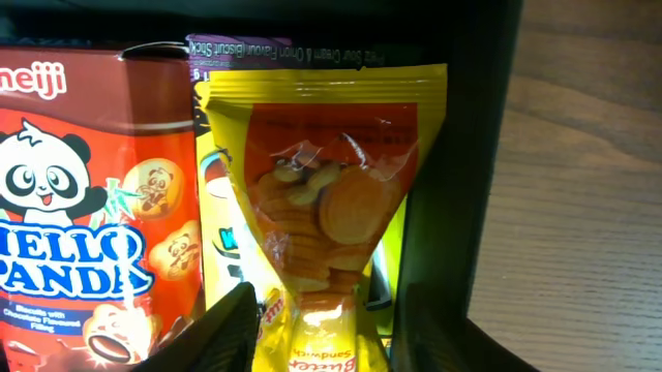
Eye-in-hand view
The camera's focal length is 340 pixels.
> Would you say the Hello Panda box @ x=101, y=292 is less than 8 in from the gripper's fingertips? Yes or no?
Yes.
